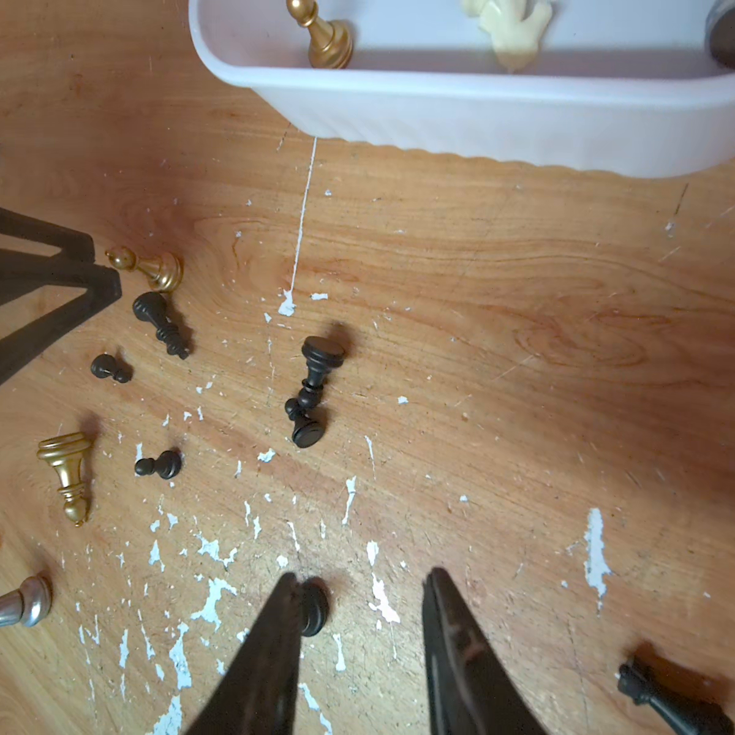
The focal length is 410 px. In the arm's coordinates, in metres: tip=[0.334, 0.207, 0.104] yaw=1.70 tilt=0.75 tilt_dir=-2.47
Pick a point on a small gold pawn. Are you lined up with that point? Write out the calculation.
Small gold pawn: pixel (326, 38)
Going straight down, the gripper lands at: (459, 519)
Gap right in the image ≈ -0.054 m
Gap up in the image ≈ 0.218 m
Image right, in the arm's axes = (cos(yaw), sin(yaw)) = (cos(1.70), sin(1.70)) = (-0.129, 0.992)
Image up, in the arm's axes = (-sin(yaw), cos(yaw)) = (-0.992, -0.129)
Move = gap right × image right + gap up × image up = -0.054 × (-0.129, 0.992) + 0.218 × (-0.992, -0.129) = (-0.209, -0.082) m
New position = tip + move = (0.334, 0.207) + (-0.209, -0.082) = (0.125, 0.125) m
Distance to move = √((-0.209)² + (-0.082)²) = 0.225 m
Lined up (within 0.02 m)? 0.225 ≥ 0.02, so no
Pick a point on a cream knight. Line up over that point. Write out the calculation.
Cream knight: pixel (512, 32)
Going straight down, the gripper lands at: (459, 519)
Gap right in the image ≈ 0.033 m
Gap up in the image ≈ 0.187 m
Image right, in the arm's axes = (cos(yaw), sin(yaw)) = (cos(1.70), sin(1.70)) = (-0.129, 0.992)
Image up, in the arm's axes = (-sin(yaw), cos(yaw)) = (-0.992, -0.129)
Move = gap right × image right + gap up × image up = 0.033 × (-0.129, 0.992) + 0.187 × (-0.992, -0.129) = (-0.190, 0.009) m
New position = tip + move = (0.334, 0.207) + (-0.190, 0.009) = (0.144, 0.216) m
Distance to move = √((-0.190)² + 0.009²) = 0.190 m
Already lined up (within 0.02 m)? 0.190 ≥ 0.02, so no
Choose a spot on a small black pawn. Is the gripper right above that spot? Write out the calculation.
Small black pawn: pixel (316, 604)
Going straight down, the gripper lands at: (459, 519)
Gap right in the image ≈ -0.067 m
Gap up in the image ≈ -0.041 m
Image right, in the arm's axes = (cos(yaw), sin(yaw)) = (cos(1.70), sin(1.70)) = (-0.129, 0.992)
Image up, in the arm's axes = (-sin(yaw), cos(yaw)) = (-0.992, -0.129)
Move = gap right × image right + gap up × image up = -0.067 × (-0.129, 0.992) + (-0.041) × (-0.992, -0.129) = (0.049, -0.061) m
New position = tip + move = (0.334, 0.207) + (0.049, -0.061) = (0.383, 0.146) m
Distance to move = √(0.049² + (-0.061)²) = 0.078 m
Lined up (within 0.02 m)? 0.078 ≥ 0.02, so no
